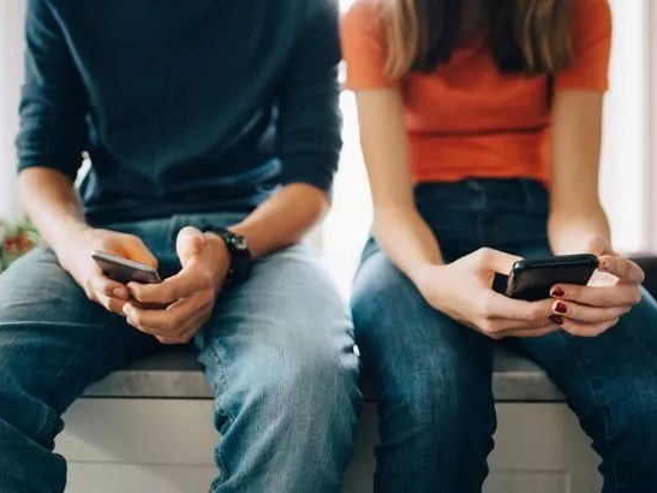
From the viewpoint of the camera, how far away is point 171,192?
1.07m

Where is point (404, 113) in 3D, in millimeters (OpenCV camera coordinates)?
(97, -170, 1009)

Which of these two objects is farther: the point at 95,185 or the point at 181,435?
the point at 95,185

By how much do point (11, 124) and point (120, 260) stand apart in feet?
3.79

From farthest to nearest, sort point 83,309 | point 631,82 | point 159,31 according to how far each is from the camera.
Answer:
point 631,82
point 159,31
point 83,309

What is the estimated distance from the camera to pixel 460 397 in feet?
2.49

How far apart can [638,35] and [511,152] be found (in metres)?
0.73

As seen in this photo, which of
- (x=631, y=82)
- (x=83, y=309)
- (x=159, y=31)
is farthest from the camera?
(x=631, y=82)

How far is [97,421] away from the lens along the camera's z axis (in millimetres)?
941

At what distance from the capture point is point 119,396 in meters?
0.93

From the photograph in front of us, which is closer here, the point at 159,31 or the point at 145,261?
the point at 145,261

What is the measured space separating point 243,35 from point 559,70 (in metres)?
0.42

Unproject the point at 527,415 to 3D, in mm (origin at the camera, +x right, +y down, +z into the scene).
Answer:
(225, 191, 885)

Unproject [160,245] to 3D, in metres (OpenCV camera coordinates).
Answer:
(-0.21, 0.00, 0.99)

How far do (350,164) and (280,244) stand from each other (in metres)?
0.64

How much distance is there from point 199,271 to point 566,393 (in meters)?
0.41

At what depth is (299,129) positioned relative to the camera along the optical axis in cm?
107

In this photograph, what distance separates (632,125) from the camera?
5.23 feet

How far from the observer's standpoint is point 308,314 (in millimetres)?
843

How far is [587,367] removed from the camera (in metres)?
0.79

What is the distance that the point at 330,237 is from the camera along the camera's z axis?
1657mm

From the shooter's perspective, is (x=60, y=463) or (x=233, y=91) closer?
(x=60, y=463)

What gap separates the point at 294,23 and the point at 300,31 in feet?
0.06
